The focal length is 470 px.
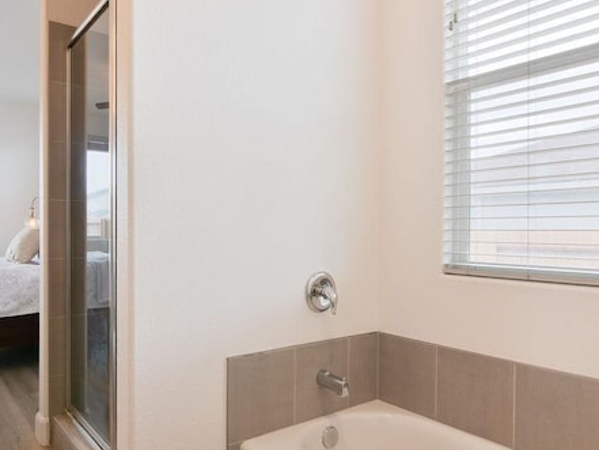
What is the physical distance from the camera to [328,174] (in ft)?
5.93

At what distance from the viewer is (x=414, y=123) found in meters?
1.86

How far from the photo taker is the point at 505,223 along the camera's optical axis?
1624 mm

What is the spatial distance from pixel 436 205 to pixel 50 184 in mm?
1810

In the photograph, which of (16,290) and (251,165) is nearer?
(251,165)

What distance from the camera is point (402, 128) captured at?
6.26 feet

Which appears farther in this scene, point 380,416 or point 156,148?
point 380,416

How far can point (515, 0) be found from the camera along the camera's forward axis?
1588mm

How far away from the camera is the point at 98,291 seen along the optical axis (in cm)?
198

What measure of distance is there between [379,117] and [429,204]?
45 centimetres

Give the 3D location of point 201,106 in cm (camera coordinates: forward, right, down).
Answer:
(148, -31, -37)

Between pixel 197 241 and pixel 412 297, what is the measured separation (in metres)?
0.90

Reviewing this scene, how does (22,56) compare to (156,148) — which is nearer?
(156,148)

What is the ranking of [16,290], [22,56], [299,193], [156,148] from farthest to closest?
1. [22,56]
2. [16,290]
3. [299,193]
4. [156,148]

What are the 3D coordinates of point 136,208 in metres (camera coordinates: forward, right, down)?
(1.34, -0.48, -0.05)

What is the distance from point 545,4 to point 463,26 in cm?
28

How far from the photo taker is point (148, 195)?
136cm

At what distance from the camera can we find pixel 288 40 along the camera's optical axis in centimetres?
169

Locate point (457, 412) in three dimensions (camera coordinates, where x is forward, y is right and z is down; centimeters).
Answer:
(170, 56, 68)

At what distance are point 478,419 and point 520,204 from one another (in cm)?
75

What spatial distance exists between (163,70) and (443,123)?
1014mm

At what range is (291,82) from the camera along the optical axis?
1.70m

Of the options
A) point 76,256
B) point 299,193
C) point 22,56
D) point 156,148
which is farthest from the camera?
point 22,56
